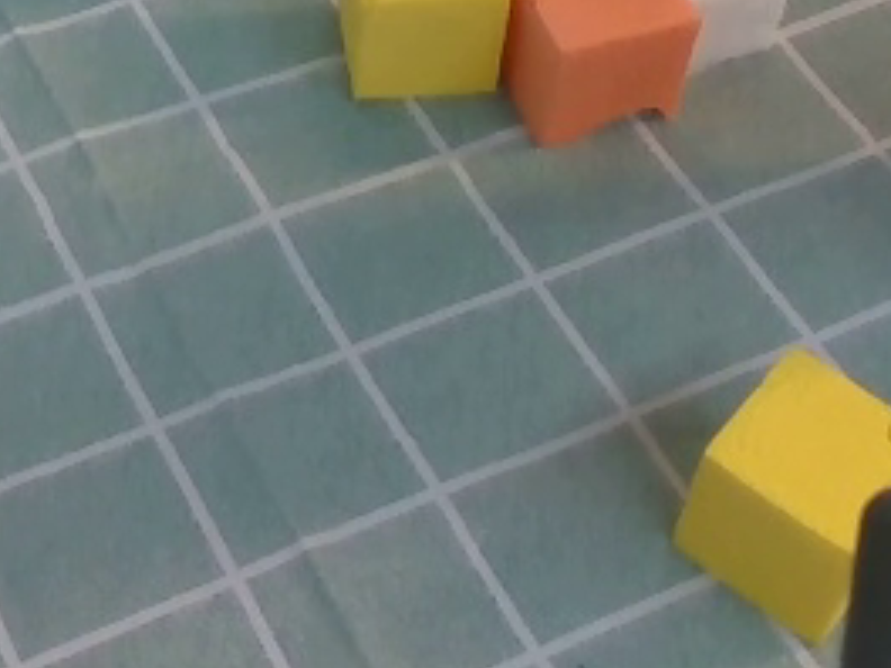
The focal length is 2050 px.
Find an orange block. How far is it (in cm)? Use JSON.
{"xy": [605, 25], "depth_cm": 48.1}
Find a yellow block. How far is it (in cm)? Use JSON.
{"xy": [784, 484], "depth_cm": 40.5}
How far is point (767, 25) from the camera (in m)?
0.52
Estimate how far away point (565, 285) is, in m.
0.48
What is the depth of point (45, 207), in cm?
49.8
